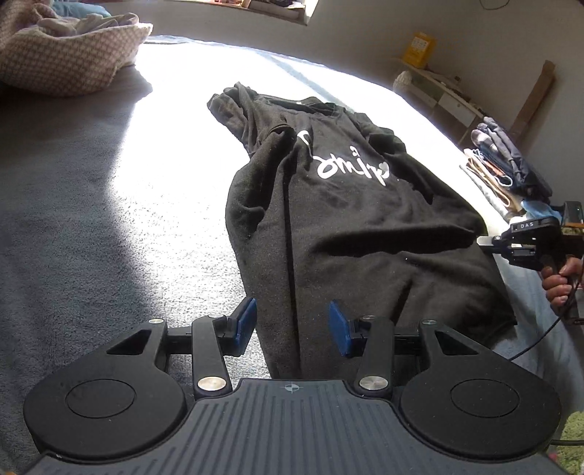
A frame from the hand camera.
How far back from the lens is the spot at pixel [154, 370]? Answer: 6.1 centimeters.
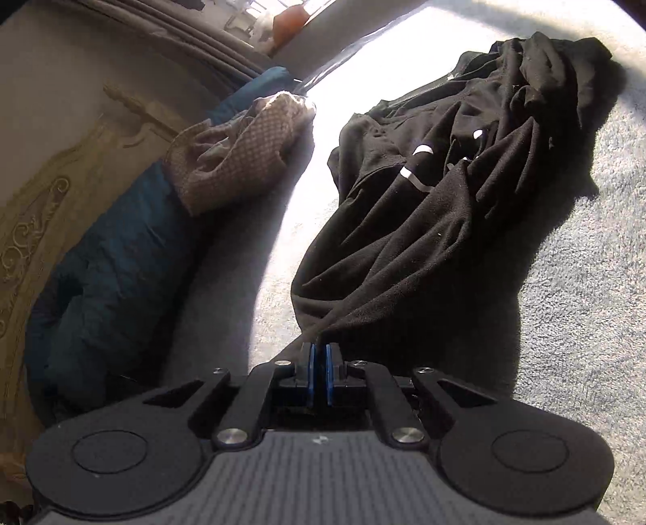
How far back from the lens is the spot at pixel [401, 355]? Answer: 17.5 centimeters.
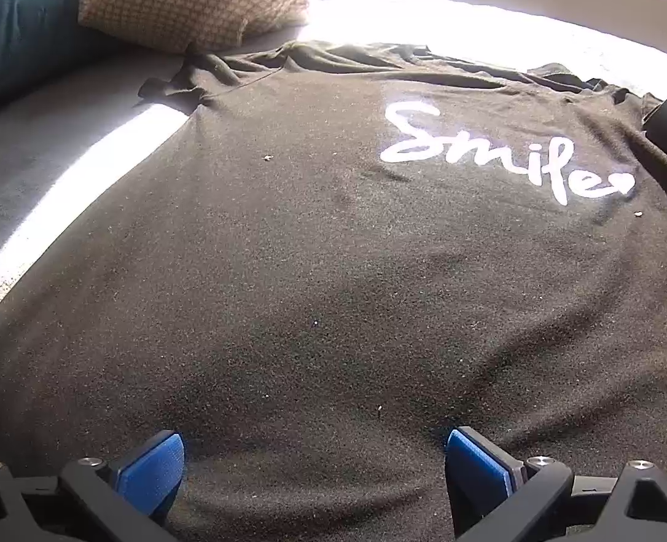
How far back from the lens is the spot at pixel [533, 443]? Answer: 13.5 centimeters.
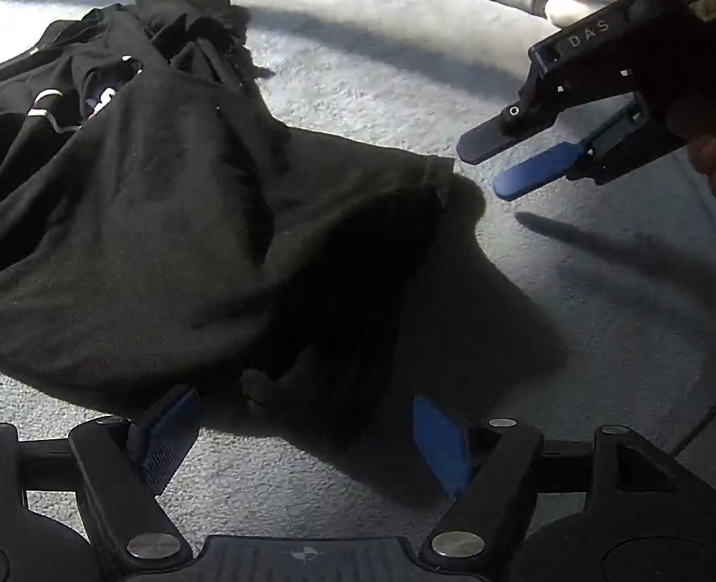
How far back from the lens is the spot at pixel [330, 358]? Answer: 22.2 centimeters.
